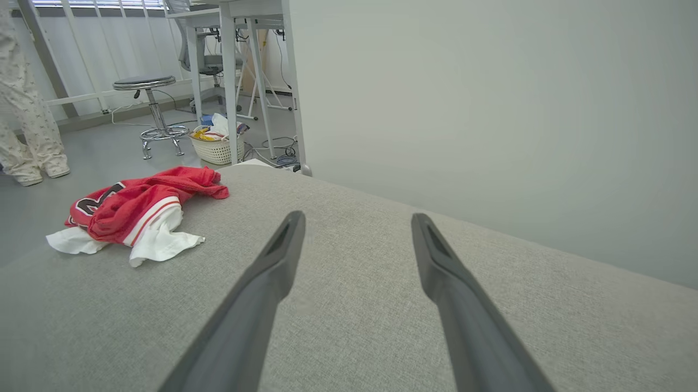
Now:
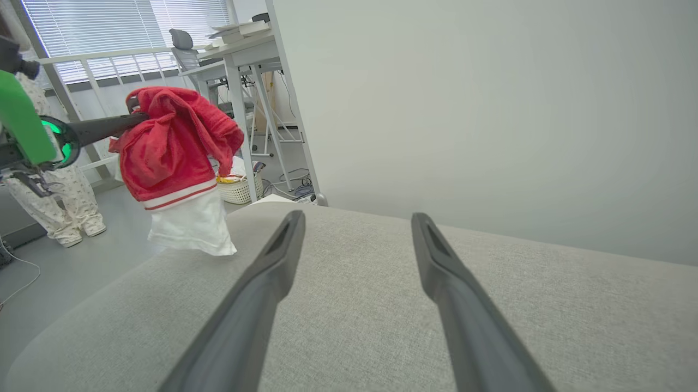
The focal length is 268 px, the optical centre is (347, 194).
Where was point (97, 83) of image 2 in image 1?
[72, 11]
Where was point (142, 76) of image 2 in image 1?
[123, 11]
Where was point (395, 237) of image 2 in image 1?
[381, 214]
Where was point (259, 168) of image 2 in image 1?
[242, 130]
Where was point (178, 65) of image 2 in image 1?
[164, 6]
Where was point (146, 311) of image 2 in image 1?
[121, 257]
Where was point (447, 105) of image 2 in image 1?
[448, 94]
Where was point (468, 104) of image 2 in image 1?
[468, 96]
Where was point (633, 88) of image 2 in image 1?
[622, 106]
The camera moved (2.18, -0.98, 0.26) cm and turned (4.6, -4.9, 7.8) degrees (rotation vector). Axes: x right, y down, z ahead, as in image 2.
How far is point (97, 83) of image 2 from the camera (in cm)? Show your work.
Same point in image 1: (72, 11)
Lens distortion: too large to triangulate
Estimated depth ≈ 226.0 cm
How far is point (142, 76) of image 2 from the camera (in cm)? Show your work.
Same point in image 1: (123, 11)
Lens distortion: too large to triangulate
Estimated depth ≈ 249.7 cm
